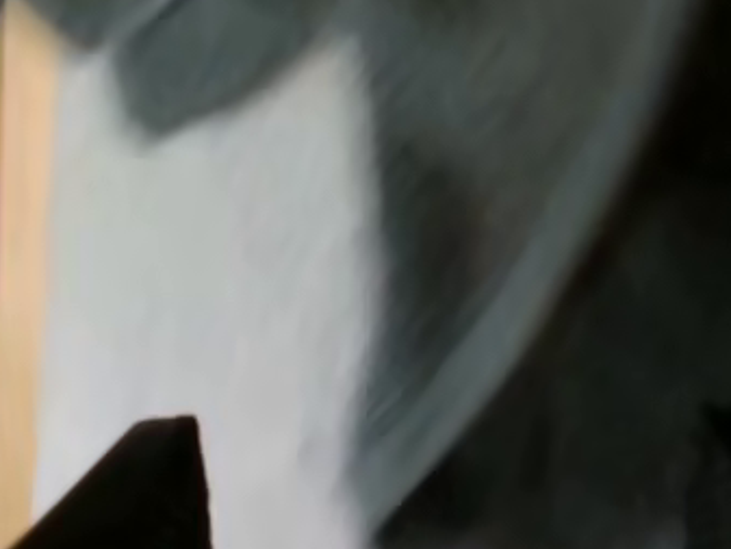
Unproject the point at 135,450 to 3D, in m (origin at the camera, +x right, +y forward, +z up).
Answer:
(-0.020, 0.114, -0.015)

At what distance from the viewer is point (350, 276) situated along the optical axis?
9.49 inches

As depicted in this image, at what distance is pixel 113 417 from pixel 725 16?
25.7 cm

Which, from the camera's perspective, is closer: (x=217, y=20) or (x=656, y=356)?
(x=656, y=356)

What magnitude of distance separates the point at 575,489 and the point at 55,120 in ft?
0.703

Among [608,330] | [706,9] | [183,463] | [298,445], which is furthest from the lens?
[298,445]

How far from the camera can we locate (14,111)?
38.6 centimetres

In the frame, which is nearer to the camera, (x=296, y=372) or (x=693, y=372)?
(x=693, y=372)

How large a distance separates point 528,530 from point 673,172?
65 mm

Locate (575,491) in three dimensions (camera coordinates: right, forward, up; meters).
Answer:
(0.030, 0.190, -0.031)

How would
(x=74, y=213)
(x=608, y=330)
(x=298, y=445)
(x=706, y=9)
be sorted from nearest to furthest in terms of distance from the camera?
(x=706, y=9)
(x=608, y=330)
(x=298, y=445)
(x=74, y=213)

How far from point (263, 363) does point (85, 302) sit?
0.103 metres

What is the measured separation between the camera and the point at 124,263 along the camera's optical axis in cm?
33.6

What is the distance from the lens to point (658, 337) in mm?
170

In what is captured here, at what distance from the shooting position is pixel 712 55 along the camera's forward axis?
0.148 m

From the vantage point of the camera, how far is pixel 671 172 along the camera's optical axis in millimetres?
159

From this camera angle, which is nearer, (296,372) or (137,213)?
(296,372)

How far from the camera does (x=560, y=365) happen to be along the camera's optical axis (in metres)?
0.182

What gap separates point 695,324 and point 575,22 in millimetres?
40

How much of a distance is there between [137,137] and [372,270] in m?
0.105

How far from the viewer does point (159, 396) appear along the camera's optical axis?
335mm

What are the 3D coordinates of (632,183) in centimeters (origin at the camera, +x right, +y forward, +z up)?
(3.3, 16.3, 1.1)

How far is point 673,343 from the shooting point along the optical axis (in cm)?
16.9
